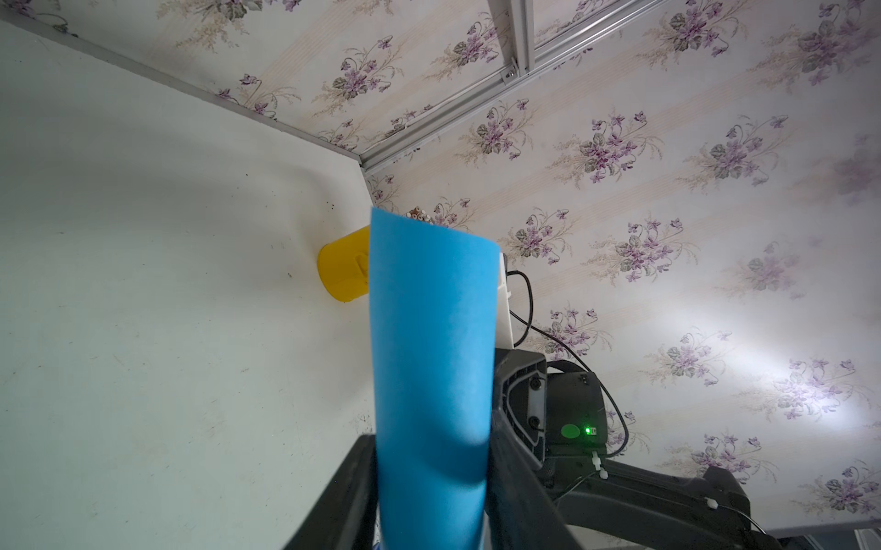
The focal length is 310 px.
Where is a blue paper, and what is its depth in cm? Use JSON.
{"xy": [438, 503], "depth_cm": 7.4}
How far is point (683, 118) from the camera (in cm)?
59.9
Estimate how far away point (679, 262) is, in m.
0.638
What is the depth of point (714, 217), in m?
0.611
